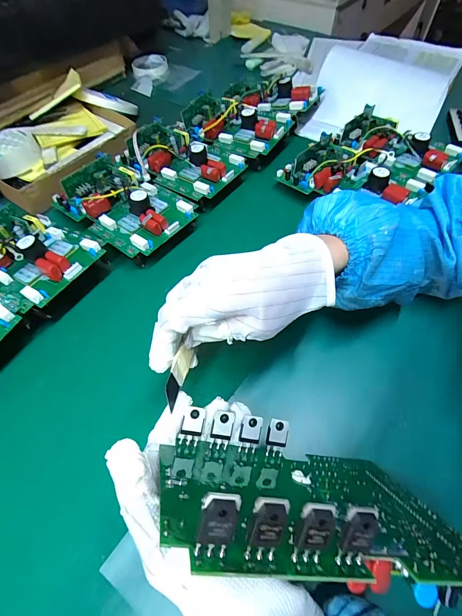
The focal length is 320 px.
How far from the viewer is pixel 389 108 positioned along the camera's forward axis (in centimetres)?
66.5

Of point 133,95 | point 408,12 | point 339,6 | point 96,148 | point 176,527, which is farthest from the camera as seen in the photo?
point 408,12

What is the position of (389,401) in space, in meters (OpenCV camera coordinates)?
(0.158, 0.093, 0.315)

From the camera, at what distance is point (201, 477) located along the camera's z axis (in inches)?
9.16

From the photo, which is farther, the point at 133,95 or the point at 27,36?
the point at 133,95

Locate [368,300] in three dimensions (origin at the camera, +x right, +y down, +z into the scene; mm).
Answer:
(124, -6, 285)

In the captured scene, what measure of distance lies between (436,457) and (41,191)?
21.99 inches

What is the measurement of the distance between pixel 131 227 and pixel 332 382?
297 mm

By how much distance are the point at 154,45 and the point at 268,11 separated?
367 mm

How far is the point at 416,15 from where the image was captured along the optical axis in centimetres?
139.9

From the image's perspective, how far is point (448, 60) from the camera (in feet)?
2.388

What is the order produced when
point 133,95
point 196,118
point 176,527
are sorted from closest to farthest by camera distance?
point 176,527 → point 196,118 → point 133,95

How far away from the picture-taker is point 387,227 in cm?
25.9

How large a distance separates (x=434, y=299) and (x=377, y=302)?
0.114m

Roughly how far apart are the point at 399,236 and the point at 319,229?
0.068 meters

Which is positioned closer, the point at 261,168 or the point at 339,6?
the point at 261,168

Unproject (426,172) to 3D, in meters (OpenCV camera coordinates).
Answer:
(0.270, -0.187, 0.437)

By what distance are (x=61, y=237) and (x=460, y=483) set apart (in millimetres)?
481

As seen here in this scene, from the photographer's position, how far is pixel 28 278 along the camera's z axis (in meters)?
0.339

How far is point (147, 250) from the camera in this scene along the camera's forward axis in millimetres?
373

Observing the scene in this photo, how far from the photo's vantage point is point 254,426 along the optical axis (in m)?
0.239

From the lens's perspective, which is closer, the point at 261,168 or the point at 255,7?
the point at 261,168

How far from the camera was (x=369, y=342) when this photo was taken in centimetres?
33.5
